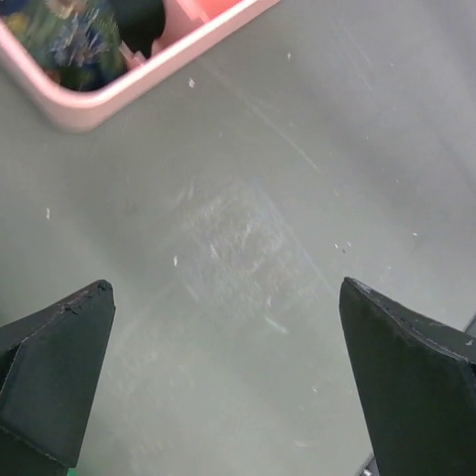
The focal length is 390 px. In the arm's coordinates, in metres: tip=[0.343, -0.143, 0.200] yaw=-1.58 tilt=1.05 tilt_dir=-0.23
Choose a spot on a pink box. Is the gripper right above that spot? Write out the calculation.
Pink box: pixel (198, 24)
Spot straight below the gripper: (147, 290)
Gap right in the image ≈ 0.018 m
Gap up in the image ≈ 0.191 m
Image right, in the arm's axes = (cos(yaw), sin(yaw)) = (cos(-1.58), sin(-1.58)) = (-0.009, -1.000)
Image up, in the arm's axes = (-sin(yaw), cos(yaw)) = (1.000, -0.009)
Move = gap right × image right + gap up × image up = 0.018 × (-0.009, -1.000) + 0.191 × (1.000, -0.009) = (0.191, -0.020) m
Target = tip + move = (0.343, -0.143) + (0.191, -0.020) = (0.534, -0.163) m
Distance to move = √(0.191² + (-0.020)²) = 0.192 m
Lined up (within 0.02 m)? 0.192 ≥ 0.02, so no
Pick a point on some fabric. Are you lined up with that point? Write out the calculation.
Fabric: pixel (70, 37)
Spot straight below the gripper: (147, 290)
Gap right in the image ≈ -0.067 m
Gap up in the image ≈ 0.156 m
Image right, in the arm's axes = (cos(yaw), sin(yaw)) = (cos(-1.58), sin(-1.58)) = (-0.009, -1.000)
Image up, in the arm's axes = (-sin(yaw), cos(yaw)) = (1.000, -0.009)
Move = gap right × image right + gap up × image up = -0.067 × (-0.009, -1.000) + 0.156 × (1.000, -0.009) = (0.157, 0.066) m
Target = tip + move = (0.343, -0.143) + (0.157, 0.066) = (0.500, -0.077) m
Distance to move = √(0.157² + 0.066²) = 0.170 m
Lined up (within 0.02 m)? 0.170 ≥ 0.02, so no
